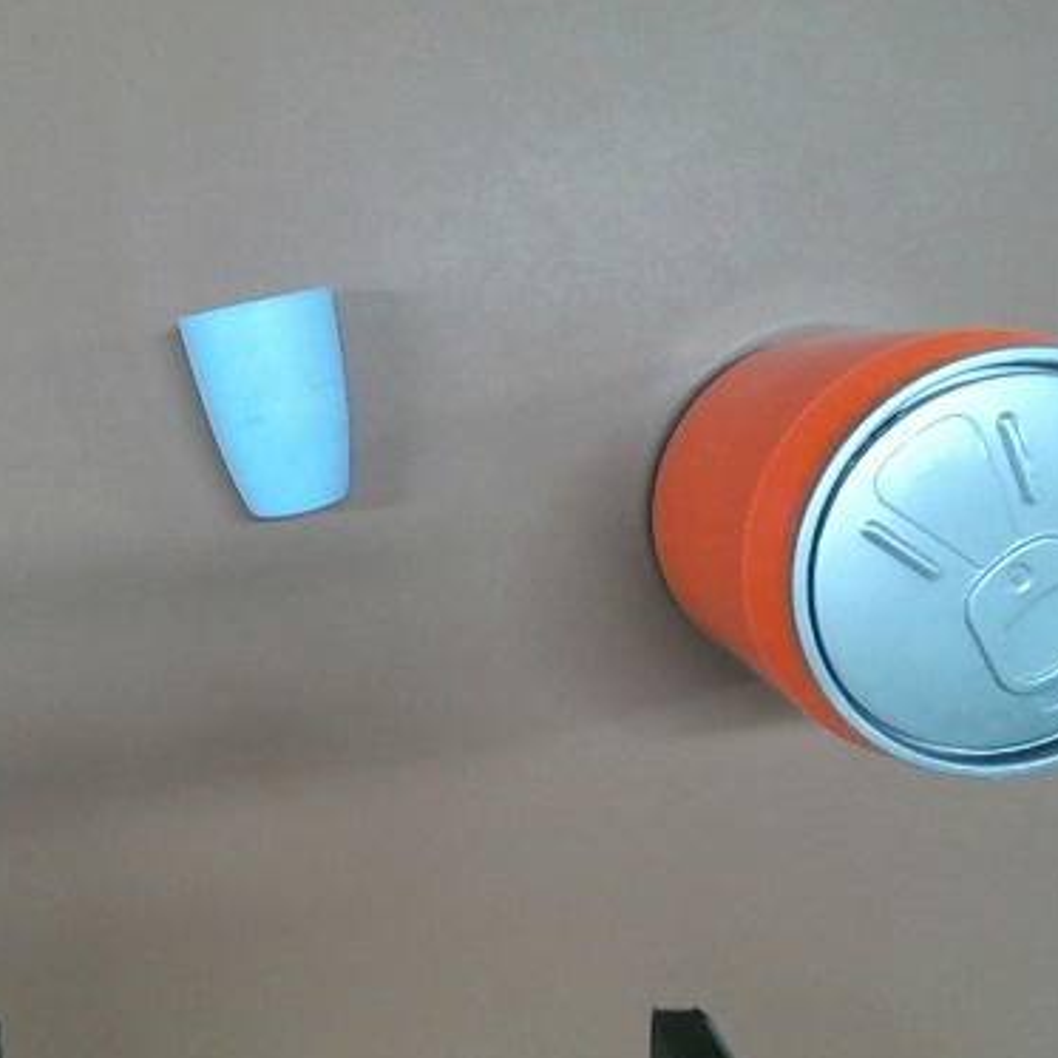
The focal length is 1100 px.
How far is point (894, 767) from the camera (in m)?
0.648
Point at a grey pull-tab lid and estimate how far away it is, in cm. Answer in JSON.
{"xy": [1014, 540], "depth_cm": 40.8}
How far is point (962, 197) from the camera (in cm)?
56.9
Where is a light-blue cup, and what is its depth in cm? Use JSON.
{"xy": [265, 355], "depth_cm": 52.8}
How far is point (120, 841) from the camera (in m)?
0.665
